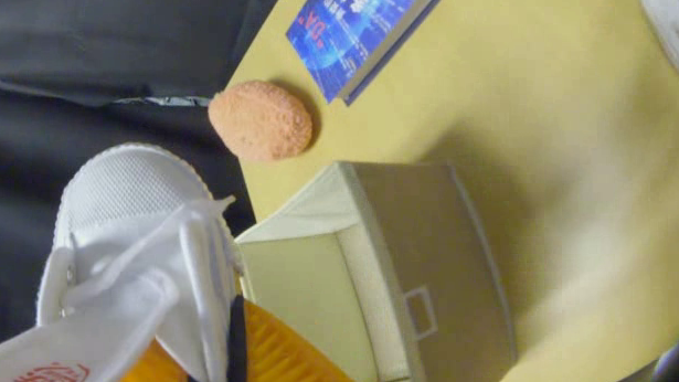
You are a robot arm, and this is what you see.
<question>Estimate the true distance between the spot at pixel (x=305, y=194) and the spot at pixel (x=456, y=244). Answer in millimetres. Reply in plain English.</question>
<answer>Just about 136 millimetres.</answer>
<question>depth from camera for the spot at pixel (x=465, y=372)
Answer in millimetres. Reply in plain English.</question>
<answer>That's 234 millimetres.</answer>
<question>Which one is farther, camera-wise: the spot at pixel (x=341, y=205) or the spot at pixel (x=346, y=43)? Reply in plain English.</question>
<answer>the spot at pixel (x=346, y=43)</answer>
<question>Please report the distance between the lens and the spot at pixel (x=305, y=194). Answer in millimetres. Reply in plain English.</question>
<answer>Roughly 285 millimetres.</answer>
<question>What depth does the camera see the spot at pixel (x=456, y=244) at? Answer in millimetres. Reply in plain English.</question>
<answer>The camera is 293 millimetres from the spot at pixel (x=456, y=244).</answer>
<question>Order the spot at pixel (x=351, y=101) and the spot at pixel (x=406, y=210) by distance to the camera: which is closest? Reply in plain English.</question>
<answer>I'd say the spot at pixel (x=406, y=210).</answer>
<question>Give me the direct distance from the spot at pixel (x=341, y=205) to the spot at pixel (x=346, y=43). Answer in millimetres. Reply in plain English.</question>
<answer>That's roughly 238 millimetres.</answer>
